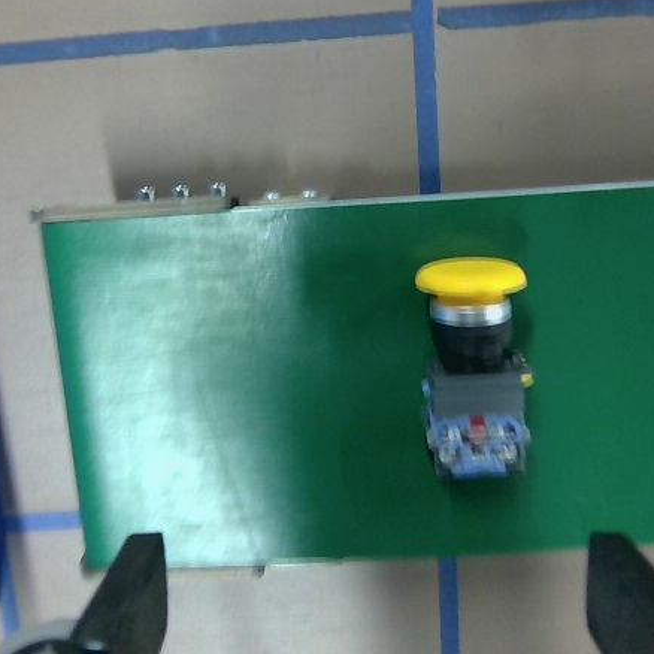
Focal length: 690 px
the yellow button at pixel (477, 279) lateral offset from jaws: 4.2 centimetres right.
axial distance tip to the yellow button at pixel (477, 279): 10.6 centimetres.
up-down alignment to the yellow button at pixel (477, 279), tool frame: 5.3 centimetres up.
